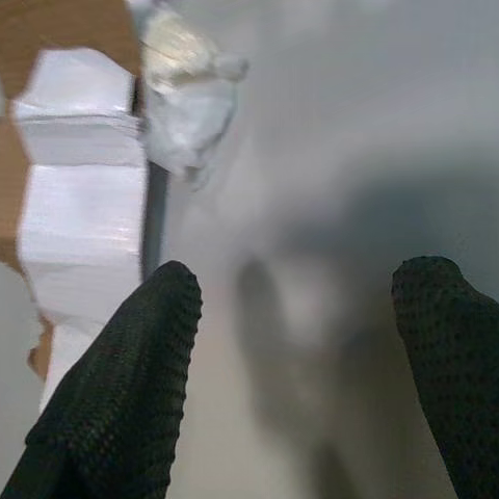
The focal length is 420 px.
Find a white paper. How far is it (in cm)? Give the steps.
Position in the image: (78, 197)
Endpoints: (18, 229), (143, 226)
Size in pixels = √((143 − 18)² + (229 − 226)²) = 125 px
Actual size ≈ 5.6 cm
Depth = focal length × actual size / size in pixels = 420 × 5.6 / 125 = 18.8 cm
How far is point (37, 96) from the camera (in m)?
0.169
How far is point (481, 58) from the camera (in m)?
0.114
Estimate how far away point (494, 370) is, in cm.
6.3
